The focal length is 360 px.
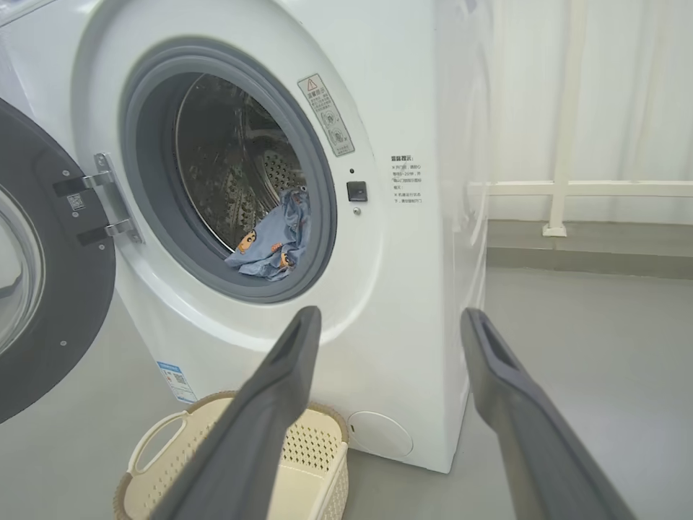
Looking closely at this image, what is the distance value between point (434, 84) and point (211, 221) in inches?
18.78

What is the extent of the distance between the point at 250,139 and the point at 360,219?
568mm

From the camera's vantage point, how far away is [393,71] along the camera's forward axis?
319 millimetres

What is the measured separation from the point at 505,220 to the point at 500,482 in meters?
0.996

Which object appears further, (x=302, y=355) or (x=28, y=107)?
(x=28, y=107)

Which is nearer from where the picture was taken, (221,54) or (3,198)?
(221,54)

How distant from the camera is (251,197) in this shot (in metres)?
0.895

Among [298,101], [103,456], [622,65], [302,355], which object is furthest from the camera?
[622,65]

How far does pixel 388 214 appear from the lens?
37.8cm

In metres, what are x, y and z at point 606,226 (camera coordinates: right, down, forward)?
(0.902, -0.120, 1.162)

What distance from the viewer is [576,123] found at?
1.108 metres

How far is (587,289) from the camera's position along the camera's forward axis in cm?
96.7

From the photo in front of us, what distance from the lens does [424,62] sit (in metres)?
0.307

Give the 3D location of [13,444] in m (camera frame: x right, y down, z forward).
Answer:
(-0.738, 0.407, 0.786)

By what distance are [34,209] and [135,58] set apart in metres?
0.238

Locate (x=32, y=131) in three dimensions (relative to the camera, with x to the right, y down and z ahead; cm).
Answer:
(-40.3, -16.4, 48.9)

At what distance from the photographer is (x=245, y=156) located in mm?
881

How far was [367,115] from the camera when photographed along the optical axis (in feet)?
1.129

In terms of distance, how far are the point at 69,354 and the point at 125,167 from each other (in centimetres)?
28.9

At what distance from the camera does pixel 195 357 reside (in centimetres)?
66.9

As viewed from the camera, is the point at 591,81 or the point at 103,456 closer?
the point at 103,456

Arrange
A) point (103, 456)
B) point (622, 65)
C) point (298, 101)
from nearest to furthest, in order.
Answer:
point (298, 101), point (103, 456), point (622, 65)

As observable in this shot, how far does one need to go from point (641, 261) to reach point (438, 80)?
103.8 cm
